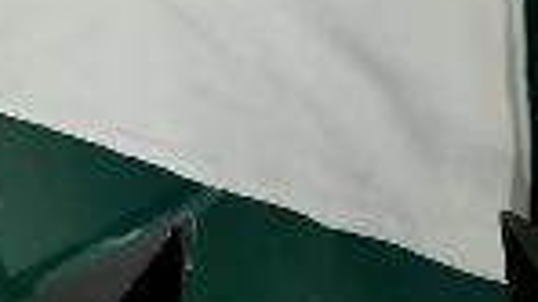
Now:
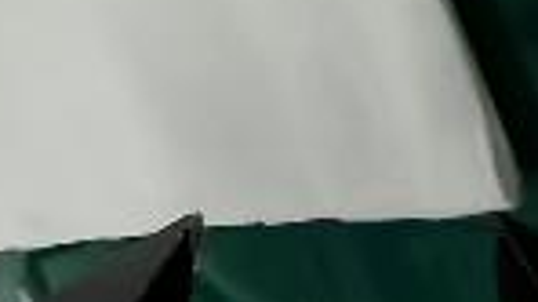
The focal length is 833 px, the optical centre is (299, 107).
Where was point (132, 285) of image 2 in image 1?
on the gripper
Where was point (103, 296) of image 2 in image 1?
on the gripper
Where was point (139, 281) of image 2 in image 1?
on the gripper
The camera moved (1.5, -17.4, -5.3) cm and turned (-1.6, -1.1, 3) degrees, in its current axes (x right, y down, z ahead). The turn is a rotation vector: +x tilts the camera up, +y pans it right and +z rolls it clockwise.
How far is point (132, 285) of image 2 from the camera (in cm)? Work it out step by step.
In image 1: it moves with the camera, so can't triangulate
Depth by eye: about 12.6 cm
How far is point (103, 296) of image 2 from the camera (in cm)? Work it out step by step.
In image 1: it moves with the camera, so can't triangulate
Depth by eye: about 12.1 cm
